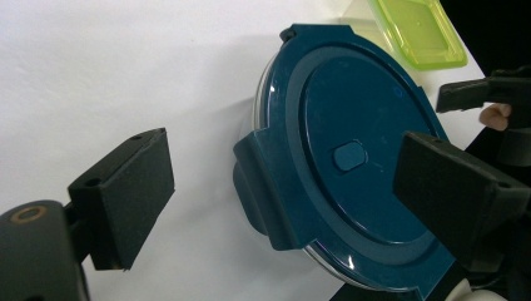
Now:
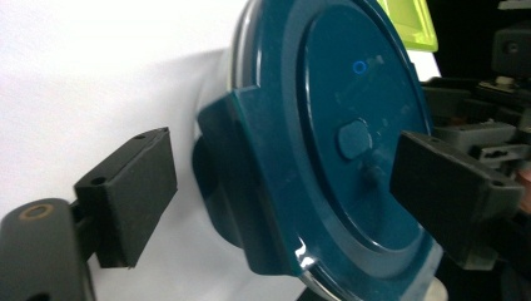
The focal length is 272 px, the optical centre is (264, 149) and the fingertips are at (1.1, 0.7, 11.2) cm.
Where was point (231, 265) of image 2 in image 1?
[272, 261]
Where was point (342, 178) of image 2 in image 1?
[340, 185]
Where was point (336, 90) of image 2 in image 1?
[332, 122]
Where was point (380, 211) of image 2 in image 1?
[378, 210]
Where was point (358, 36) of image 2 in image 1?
[354, 77]
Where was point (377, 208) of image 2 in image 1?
[375, 207]
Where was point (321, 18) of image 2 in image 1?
[319, 70]
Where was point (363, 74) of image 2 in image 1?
[360, 106]
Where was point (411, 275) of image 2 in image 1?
[422, 264]
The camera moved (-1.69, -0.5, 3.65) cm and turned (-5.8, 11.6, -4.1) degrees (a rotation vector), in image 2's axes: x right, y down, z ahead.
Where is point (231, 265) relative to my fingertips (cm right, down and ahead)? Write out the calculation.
In image 1: (272, 261)
Lens distortion: small
Without the rotation = (272, 261) rotated by (5.8, -11.6, 4.1) degrees = (210, 230)
Parallax in y = 230 - 265 = -35 px
Pixels from centre = 230 - 149 = 81 px
Depth = (focal length * move down - pixels from centre * move ahead) / parallax = (272 * (-0.5) - 81 * 3.65) / (-35) = (-136 - 295.65) / (-35) = -431.65 / (-35) = 12.3 cm
Right of the camera = (x - centre x) * depth / focal length = (231 - 264) * 12.3 / 272 = -1.5 cm
Down from the camera = (y - centre y) * depth / focal length = (265 - 149) * 12.3 / 272 = 5.2 cm
From the fingertips = (right, down, depth) - fingertips = (-1.5, 5.2, 12.3) - (1.1, 0.7, 11.2) = (-2.6, 4.5, 1.1) cm
Between the fingers? no
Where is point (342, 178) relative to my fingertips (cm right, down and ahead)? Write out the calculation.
In image 1: (340, 185)
Lens distortion: small
Without the rotation = (340, 185) rotated by (5.8, -11.6, 4.1) degrees = (281, 160)
Parallax in x = 281 - 342 = -61 px
Pixels from centre = 281 - 264 = 17 px
Depth = (focal length * move right - pixels from centre * move ahead) / parallax = (272 * (-1.69) - 17 * 3.65) / (-61) = (-459.68 - 62.05) / (-61) = -521.73 / (-61) = 8.6 cm
Right of the camera = (x - centre x) * depth / focal length = (342 - 264) * 8.6 / 272 = 2.5 cm
Down from the camera = (y - centre y) * depth / focal length = (178 - 149) * 8.6 / 272 = 0.9 cm
From the fingertips = (right, down, depth) - fingertips = (2.5, 0.9, 8.6) - (1.1, 0.7, 11.2) = (1.4, 0.2, -2.6) cm
Between the fingers? maybe
